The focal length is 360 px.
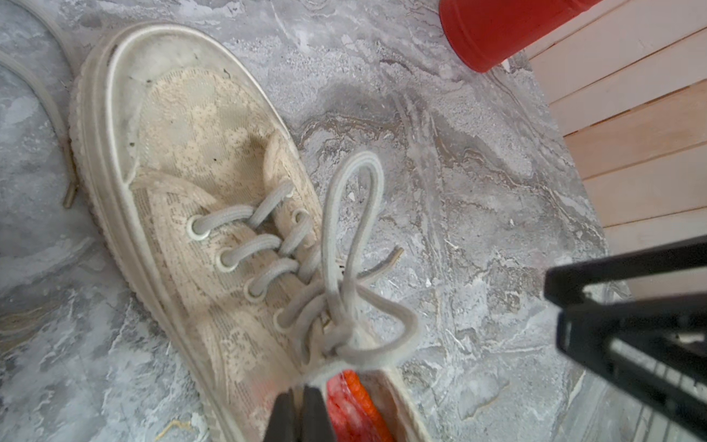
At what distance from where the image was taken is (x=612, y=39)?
507 mm

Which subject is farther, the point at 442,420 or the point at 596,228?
the point at 596,228

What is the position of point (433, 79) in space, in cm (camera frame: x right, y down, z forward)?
(7.1, -12.2, 34.3)

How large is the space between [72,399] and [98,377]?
1.0cm

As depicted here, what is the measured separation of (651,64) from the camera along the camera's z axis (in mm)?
497

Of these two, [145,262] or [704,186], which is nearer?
[145,262]

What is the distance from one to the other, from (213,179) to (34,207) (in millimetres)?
75

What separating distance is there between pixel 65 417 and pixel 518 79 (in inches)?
19.68

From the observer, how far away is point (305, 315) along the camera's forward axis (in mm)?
138

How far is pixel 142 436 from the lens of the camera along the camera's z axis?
0.15 metres

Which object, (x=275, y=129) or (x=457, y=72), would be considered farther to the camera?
(x=457, y=72)

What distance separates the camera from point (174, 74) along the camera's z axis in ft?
0.47

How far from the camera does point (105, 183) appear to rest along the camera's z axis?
0.396 ft

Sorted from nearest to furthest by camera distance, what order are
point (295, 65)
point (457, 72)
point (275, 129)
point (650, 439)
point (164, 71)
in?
point (164, 71) → point (275, 129) → point (295, 65) → point (457, 72) → point (650, 439)

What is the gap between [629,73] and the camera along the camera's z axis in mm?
511

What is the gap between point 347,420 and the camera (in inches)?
6.04

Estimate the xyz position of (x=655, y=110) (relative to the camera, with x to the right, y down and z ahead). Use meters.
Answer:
(0.368, -0.131, 0.508)

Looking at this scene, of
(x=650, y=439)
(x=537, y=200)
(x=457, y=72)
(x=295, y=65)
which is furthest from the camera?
(x=650, y=439)

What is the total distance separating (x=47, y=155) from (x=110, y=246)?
0.180ft

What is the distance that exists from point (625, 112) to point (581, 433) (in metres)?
0.38

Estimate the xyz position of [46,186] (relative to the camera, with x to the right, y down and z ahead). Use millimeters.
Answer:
(-133, -14, 138)

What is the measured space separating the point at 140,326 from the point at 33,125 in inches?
3.79

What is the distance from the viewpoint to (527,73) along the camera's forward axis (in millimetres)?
477
